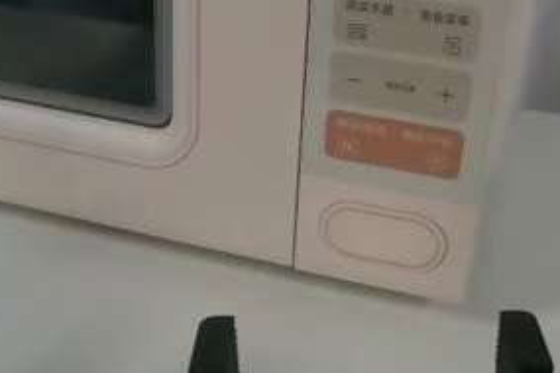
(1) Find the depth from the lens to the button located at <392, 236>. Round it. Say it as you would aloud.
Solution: Thirty-five centimetres
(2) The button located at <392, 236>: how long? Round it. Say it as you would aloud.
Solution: Six centimetres
